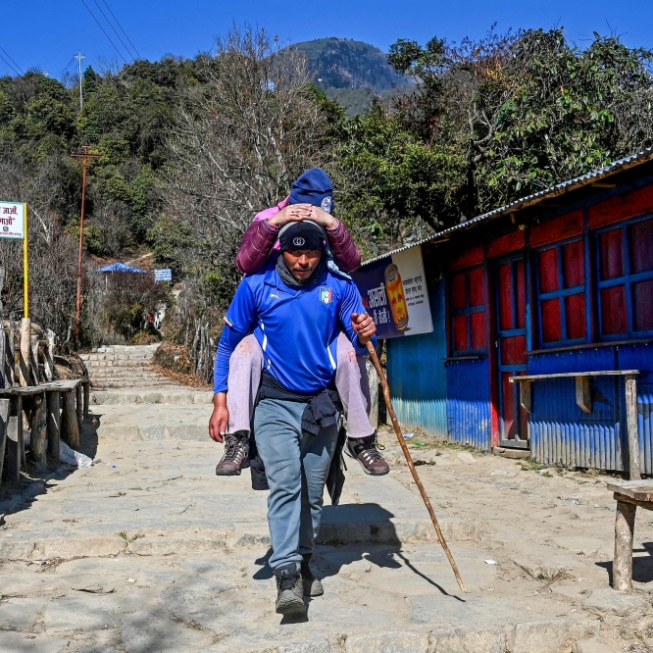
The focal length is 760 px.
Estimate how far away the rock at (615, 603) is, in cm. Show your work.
Edge pixels: (588, 595), (647, 609)
Real span ~ 28.9 cm
Apparent span = sqrt((647 - 588)**2 + (609 - 595)**2) = 61 px
Depth = focal length * real span / apparent span = 760 * 28.9 / 61 = 360.1 cm
